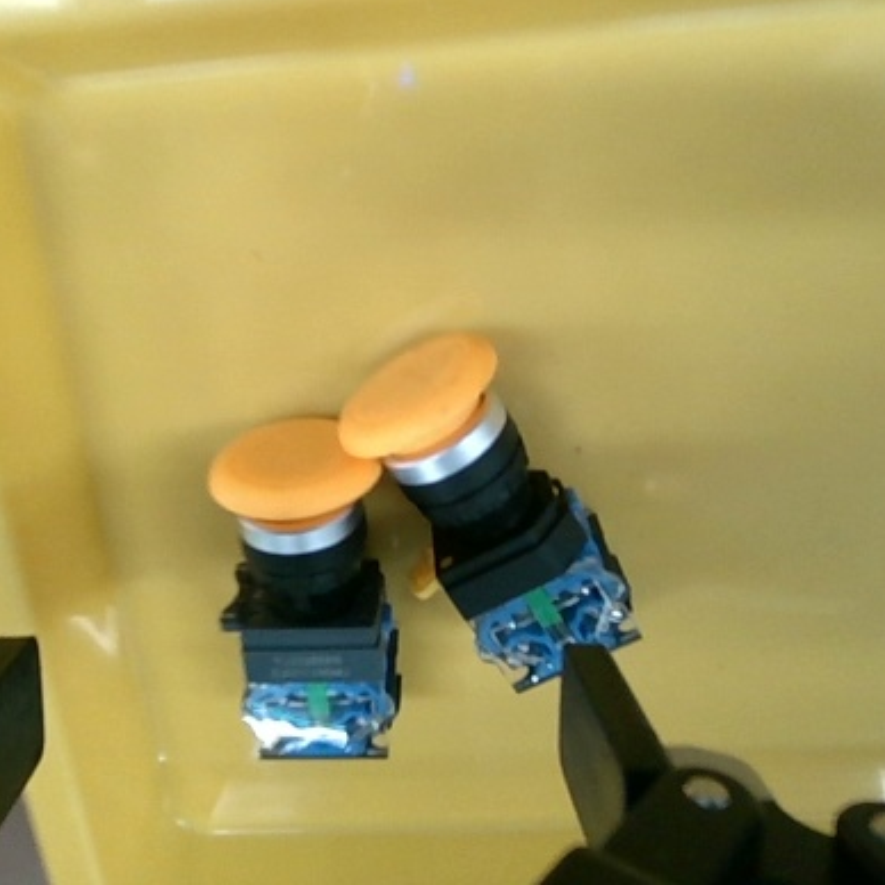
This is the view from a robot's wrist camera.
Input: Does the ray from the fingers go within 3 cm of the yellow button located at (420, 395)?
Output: No
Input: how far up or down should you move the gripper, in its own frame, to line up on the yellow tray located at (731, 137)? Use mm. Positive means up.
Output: 100
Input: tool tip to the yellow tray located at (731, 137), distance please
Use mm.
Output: 140
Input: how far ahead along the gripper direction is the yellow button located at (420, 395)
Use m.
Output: 0.031
